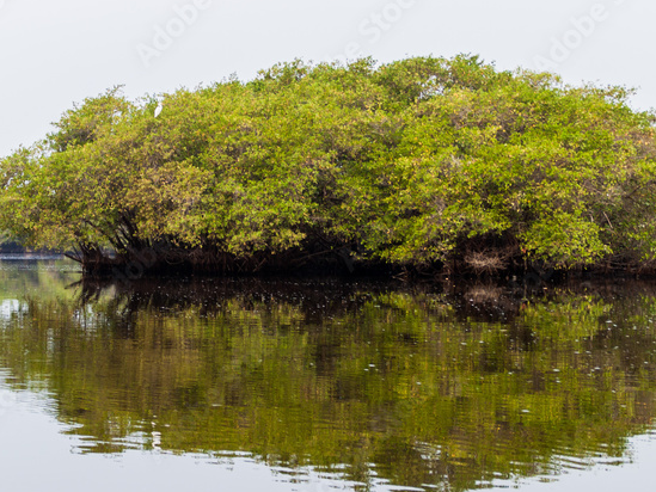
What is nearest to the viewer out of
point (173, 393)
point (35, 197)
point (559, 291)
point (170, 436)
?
point (170, 436)

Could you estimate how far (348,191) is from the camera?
3487cm

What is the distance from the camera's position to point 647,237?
3511 centimetres

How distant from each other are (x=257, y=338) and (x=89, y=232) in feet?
81.9

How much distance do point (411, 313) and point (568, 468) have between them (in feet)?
46.0

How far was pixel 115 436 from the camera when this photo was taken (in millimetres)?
8726

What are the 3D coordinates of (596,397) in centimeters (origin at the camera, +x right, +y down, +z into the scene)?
(318, 179, 1104)

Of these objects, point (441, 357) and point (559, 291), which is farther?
point (559, 291)

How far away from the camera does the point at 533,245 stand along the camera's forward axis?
105ft

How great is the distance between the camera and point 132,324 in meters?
18.9

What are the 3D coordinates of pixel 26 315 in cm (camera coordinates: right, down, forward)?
(-718, 167, 2135)

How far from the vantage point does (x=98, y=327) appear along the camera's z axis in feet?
59.9

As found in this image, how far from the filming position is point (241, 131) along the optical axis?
3514cm

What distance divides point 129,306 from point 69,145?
1787 centimetres

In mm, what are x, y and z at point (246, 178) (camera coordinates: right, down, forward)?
(-3150, -2613, 35102)

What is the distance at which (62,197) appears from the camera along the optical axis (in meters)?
37.0

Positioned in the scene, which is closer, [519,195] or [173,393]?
[173,393]

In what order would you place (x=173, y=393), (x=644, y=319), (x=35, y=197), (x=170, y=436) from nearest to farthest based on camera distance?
1. (x=170, y=436)
2. (x=173, y=393)
3. (x=644, y=319)
4. (x=35, y=197)

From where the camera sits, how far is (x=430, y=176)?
31976 millimetres

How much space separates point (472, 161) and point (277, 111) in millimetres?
9935

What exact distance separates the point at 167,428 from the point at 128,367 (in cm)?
390

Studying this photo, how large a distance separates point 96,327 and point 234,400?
857 centimetres

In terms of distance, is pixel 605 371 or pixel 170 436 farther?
pixel 605 371
